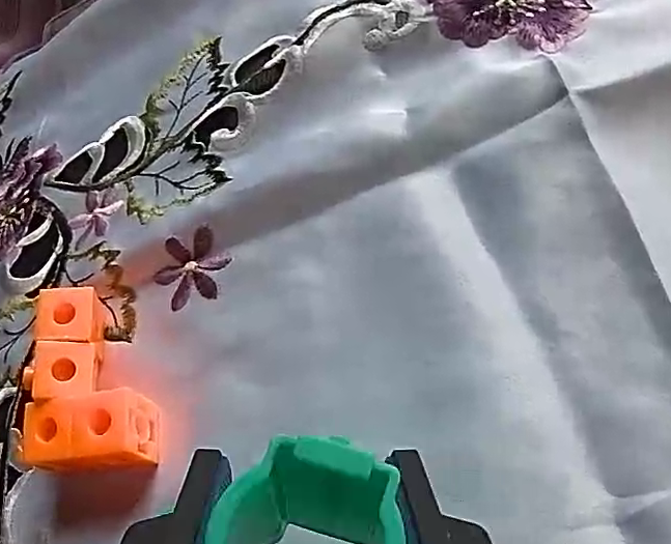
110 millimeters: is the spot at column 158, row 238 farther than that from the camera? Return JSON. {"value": true}
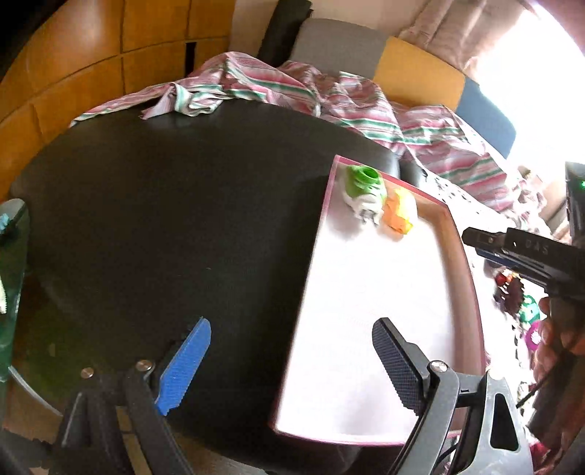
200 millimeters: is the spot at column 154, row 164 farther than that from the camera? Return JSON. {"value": true}
